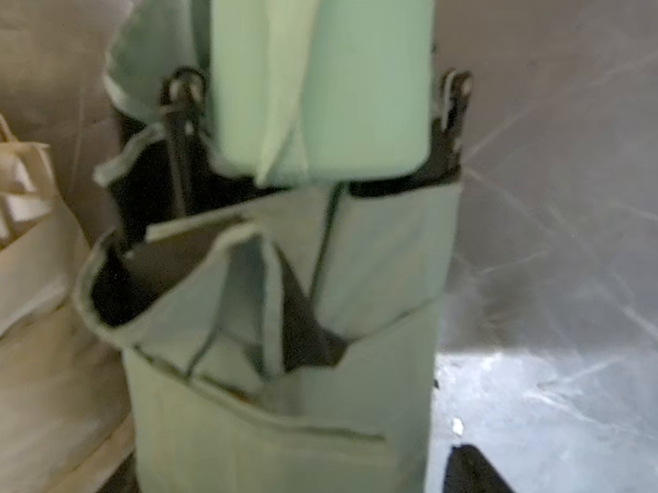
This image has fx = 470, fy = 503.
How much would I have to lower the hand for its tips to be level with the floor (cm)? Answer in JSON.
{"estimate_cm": 3.4}

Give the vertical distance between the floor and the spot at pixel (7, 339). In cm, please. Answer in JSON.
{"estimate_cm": 3.7}

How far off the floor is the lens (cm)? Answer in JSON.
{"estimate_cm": 10.8}

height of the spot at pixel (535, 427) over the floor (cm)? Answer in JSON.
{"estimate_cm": 0.0}

